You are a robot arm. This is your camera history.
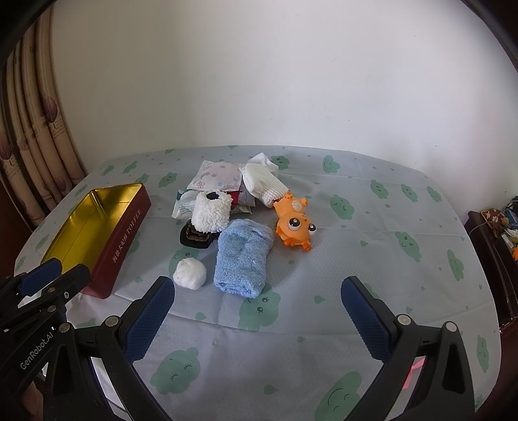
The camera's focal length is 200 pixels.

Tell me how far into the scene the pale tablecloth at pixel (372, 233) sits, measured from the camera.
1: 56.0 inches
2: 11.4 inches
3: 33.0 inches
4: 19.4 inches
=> 2
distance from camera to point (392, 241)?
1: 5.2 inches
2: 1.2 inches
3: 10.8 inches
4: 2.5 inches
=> 3
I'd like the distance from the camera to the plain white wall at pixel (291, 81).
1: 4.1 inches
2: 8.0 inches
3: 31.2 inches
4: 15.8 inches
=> 4
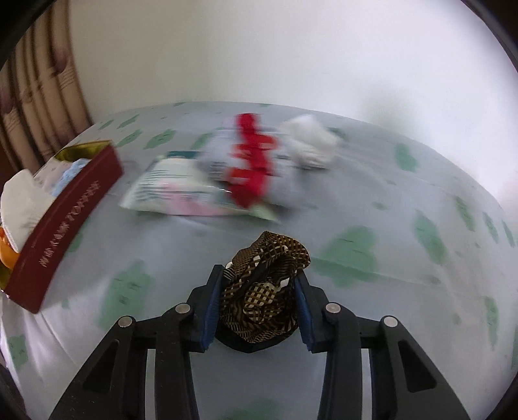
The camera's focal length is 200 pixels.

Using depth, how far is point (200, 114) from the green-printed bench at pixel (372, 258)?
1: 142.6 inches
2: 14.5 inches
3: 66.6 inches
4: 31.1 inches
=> 2
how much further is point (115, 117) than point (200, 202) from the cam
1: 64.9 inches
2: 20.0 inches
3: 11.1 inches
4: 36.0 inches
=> 3
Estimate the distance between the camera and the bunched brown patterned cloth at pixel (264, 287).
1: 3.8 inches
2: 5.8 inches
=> 1
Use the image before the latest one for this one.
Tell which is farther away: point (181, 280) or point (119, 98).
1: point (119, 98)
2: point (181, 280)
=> 1
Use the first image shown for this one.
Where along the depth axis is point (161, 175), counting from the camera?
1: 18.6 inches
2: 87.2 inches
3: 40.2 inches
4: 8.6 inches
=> 1
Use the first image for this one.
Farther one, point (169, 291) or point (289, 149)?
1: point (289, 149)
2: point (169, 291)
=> 1
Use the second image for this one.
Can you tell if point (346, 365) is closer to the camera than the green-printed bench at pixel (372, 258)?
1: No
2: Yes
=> 2
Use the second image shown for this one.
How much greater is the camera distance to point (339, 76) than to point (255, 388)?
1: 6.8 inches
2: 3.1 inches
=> 1
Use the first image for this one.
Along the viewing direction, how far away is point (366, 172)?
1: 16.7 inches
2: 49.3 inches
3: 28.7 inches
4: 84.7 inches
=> 1
